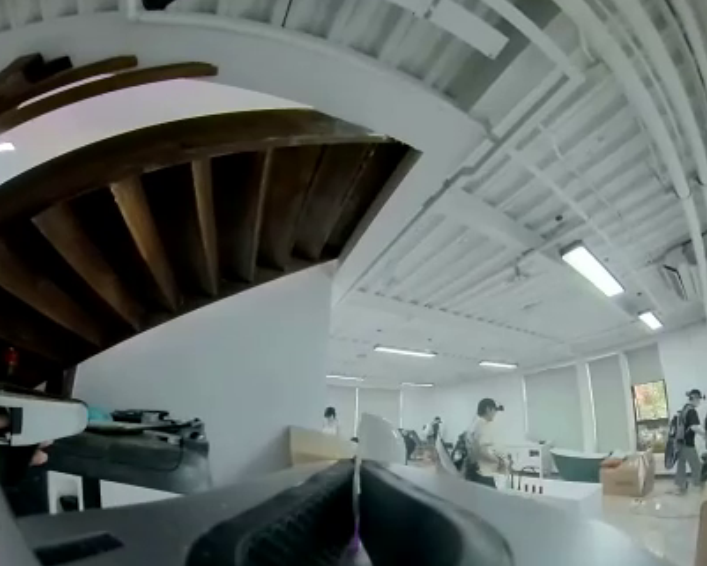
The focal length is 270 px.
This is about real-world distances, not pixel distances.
From the point at (587, 357) to the point at (305, 378) it is 548 cm.
The point at (305, 378) is at a depth of 184 cm.
In this image, the depth of the point at (164, 277) is roughly 128 cm.
When the point at (543, 164) and the point at (538, 110) are compared by distance to the camera, the closer is the point at (538, 110).
The range from the camera to the point at (587, 357) is 404 cm.
